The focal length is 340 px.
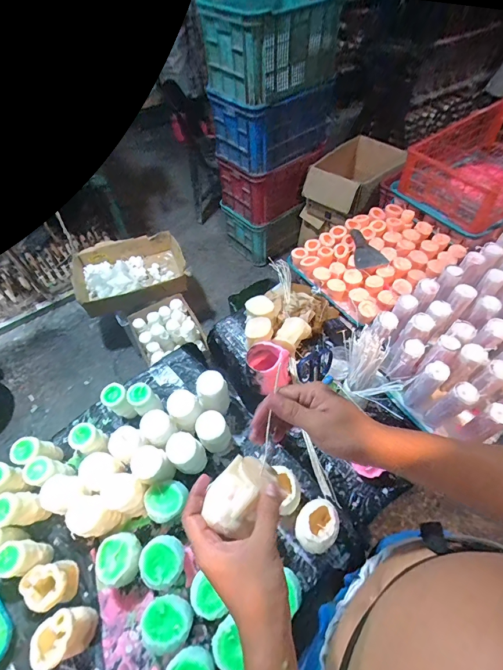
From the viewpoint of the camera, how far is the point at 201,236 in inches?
85.37

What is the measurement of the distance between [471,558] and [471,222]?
995mm

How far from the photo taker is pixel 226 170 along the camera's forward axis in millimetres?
1661

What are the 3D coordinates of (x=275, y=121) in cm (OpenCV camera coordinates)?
(9.5, -86.5, 138.8)

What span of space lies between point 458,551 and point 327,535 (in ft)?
0.83

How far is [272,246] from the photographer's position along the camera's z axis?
1816mm

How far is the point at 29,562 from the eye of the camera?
1.893ft

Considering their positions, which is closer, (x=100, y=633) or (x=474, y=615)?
(x=474, y=615)

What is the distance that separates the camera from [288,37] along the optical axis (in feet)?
3.84

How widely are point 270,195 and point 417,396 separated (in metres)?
1.21

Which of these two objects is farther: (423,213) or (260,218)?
(260,218)

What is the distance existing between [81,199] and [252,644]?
2.10 meters

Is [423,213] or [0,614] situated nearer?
[0,614]

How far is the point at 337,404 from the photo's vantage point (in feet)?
1.20

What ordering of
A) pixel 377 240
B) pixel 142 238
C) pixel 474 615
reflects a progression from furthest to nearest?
pixel 142 238, pixel 377 240, pixel 474 615

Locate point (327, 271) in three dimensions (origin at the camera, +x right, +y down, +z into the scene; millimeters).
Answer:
(209, -175, 945)

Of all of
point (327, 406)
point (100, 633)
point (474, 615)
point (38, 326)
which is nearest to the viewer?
point (474, 615)

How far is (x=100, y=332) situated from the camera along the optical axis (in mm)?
1747

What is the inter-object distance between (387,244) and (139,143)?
1.89m

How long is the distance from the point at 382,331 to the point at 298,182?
45.85 inches

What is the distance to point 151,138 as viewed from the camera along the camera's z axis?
7.318ft

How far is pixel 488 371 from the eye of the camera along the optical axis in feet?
2.17

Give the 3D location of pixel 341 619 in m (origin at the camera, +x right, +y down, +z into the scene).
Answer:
(0.105, 0.334, 0.401)
